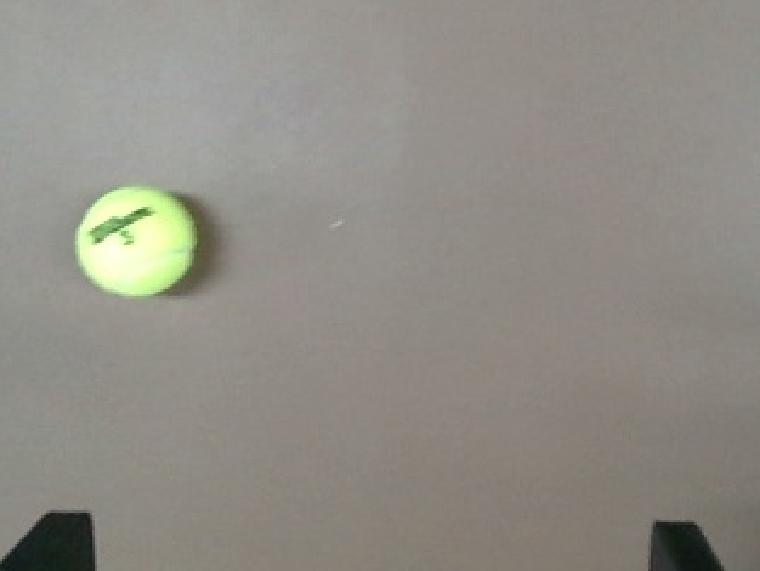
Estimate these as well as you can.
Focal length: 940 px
the ball width estimate = 0.071 m
